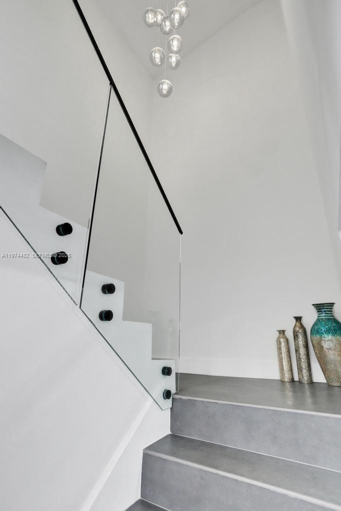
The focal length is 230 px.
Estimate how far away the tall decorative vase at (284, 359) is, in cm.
177.9
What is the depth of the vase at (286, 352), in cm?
177.9
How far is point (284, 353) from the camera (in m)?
1.733
